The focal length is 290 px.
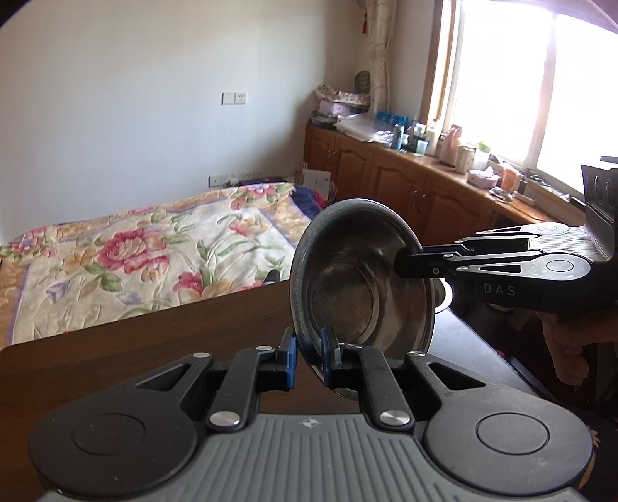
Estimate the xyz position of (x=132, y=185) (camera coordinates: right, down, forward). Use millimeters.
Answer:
(-1200, -552, 1580)

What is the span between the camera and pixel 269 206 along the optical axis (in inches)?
47.21

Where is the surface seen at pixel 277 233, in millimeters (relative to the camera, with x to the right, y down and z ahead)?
(-130, -131, 1052)

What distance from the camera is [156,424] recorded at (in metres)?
0.053

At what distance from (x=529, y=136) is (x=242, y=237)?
5.172ft

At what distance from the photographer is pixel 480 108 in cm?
133.4

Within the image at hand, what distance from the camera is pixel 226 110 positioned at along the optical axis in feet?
5.447

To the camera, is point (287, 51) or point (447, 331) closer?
point (447, 331)

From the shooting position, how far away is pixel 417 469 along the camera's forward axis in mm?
43

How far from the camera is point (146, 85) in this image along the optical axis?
1.275 m

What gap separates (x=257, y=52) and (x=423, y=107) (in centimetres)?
115.9

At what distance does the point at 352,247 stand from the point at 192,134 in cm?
186.5

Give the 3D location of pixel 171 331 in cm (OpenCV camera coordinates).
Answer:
(-17.0, 7.4, 31.0)

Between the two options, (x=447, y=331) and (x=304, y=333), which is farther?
(x=447, y=331)

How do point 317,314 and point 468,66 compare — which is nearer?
point 317,314

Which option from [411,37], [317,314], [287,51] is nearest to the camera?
[317,314]

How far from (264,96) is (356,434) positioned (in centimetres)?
211.3

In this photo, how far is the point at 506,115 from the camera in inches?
47.29

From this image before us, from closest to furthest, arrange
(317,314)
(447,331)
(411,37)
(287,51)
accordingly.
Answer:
(317,314) < (447,331) < (411,37) < (287,51)

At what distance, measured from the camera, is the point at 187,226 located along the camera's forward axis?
102.1cm

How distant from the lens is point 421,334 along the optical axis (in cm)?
19.7

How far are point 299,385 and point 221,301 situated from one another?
0.508 feet

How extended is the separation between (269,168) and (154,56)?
3.996 feet
